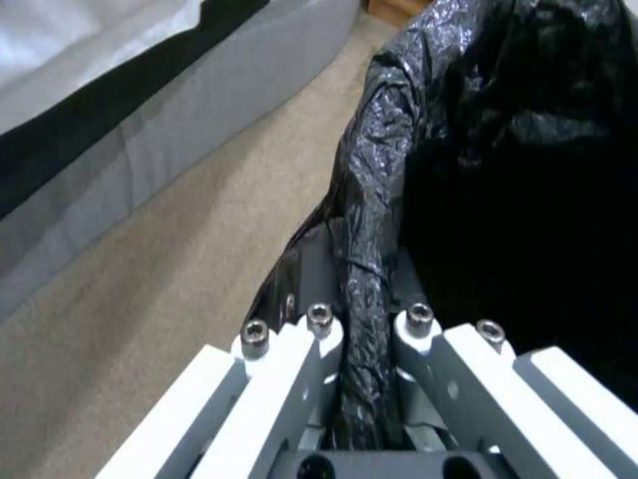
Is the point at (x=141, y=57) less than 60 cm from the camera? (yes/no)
yes

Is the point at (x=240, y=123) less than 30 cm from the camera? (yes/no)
no

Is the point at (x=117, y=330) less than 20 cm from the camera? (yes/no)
no

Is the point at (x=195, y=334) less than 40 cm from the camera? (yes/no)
no

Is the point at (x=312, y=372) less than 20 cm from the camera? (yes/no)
yes

